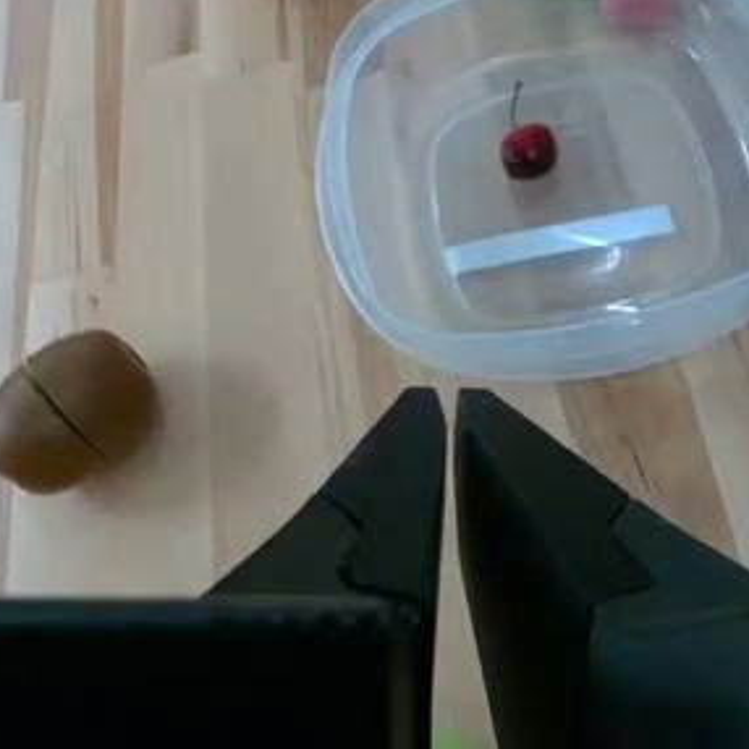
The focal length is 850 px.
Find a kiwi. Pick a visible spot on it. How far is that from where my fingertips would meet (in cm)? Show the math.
Where the fingertips would meet: at (463, 434), depth: about 11.0 cm
Kiwi: at (72, 407), depth: about 29.9 cm
Ahead = object depth - fingertip depth = 29.9 - 11.0 = 18.9 cm
Right of the fingertips: about -12.1 cm
Down from the fingertips: about 2.4 cm
Distance = sqrt(ahead^2 + right^2 + down^2) = sqrt(18.9^2 + (-12.1)^2 + 2.4^2) = 22.6 cm
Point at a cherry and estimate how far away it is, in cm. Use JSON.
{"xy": [530, 145], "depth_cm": 33.7}
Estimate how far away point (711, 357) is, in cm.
29.8
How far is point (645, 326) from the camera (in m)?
0.30
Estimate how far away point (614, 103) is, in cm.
35.4
